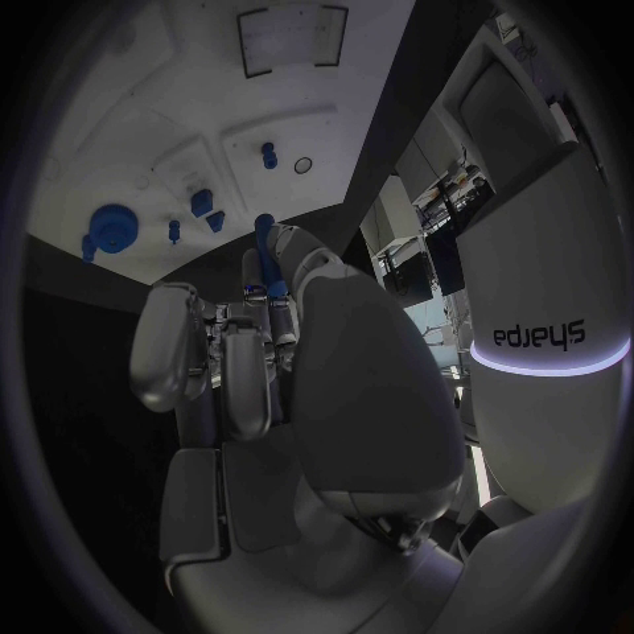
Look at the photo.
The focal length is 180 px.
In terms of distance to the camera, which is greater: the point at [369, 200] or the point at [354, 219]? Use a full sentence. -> Checking the point at [369, 200] against the point at [354, 219], the farther from the camera turns out to be the point at [354, 219].
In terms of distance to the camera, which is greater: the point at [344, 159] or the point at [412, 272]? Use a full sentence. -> Checking the point at [344, 159] against the point at [412, 272], the farther from the camera turns out to be the point at [412, 272].
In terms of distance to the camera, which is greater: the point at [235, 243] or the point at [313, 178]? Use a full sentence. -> Checking the point at [235, 243] against the point at [313, 178], the farther from the camera turns out to be the point at [235, 243].
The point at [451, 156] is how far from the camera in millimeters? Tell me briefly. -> The point at [451, 156] is at a depth of 603 mm.
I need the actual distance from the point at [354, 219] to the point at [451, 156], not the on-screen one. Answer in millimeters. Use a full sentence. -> From the point at [354, 219] to the point at [451, 156] it is 812 mm.
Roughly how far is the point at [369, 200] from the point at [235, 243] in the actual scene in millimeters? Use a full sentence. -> The distance of the point at [369, 200] from the point at [235, 243] is about 265 mm.
